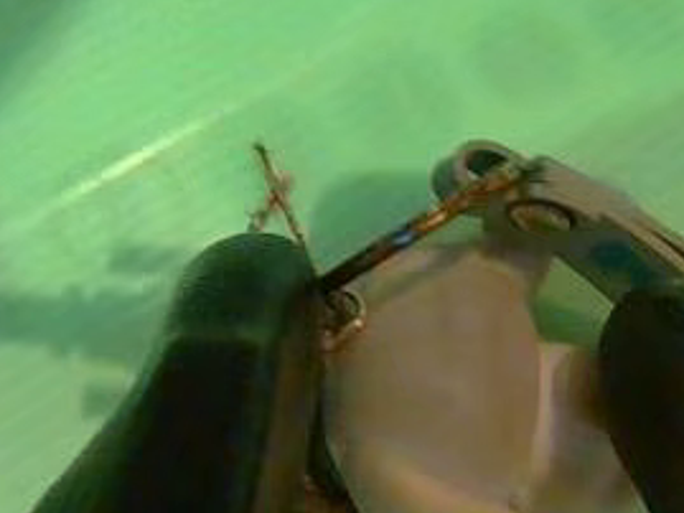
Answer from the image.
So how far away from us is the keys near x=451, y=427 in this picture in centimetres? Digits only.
10.1

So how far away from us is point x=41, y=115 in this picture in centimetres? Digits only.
13.3

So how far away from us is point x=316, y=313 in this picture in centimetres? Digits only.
9.9

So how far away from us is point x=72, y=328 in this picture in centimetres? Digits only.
12.0

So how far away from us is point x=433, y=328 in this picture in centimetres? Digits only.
10.4

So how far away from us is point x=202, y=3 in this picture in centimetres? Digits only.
14.3

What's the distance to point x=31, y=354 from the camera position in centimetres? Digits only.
11.8

